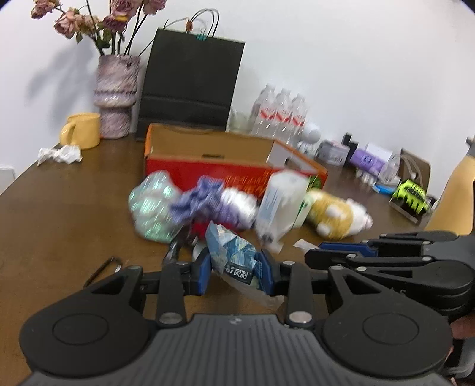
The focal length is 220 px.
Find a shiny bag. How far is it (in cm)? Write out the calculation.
Location: (153, 207)
Endpoints: (153, 172), (155, 241)
Span in pixels = sqrt((155 - 153)**2 + (241 - 172)**2) = 69 px
Actual span ~ 7.8 cm
Distance from the camera = focal length * actual span / span in pixels = 220 * 7.8 / 69 = 24.9 cm
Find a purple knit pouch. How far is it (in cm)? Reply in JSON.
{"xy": [204, 198], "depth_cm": 20.1}
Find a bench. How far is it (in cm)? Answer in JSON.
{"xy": [59, 214], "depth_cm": 23.9}
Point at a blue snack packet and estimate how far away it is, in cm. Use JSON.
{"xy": [234, 255], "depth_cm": 13.7}
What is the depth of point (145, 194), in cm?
23.0
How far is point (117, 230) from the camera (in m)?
0.249
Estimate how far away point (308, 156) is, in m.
0.826
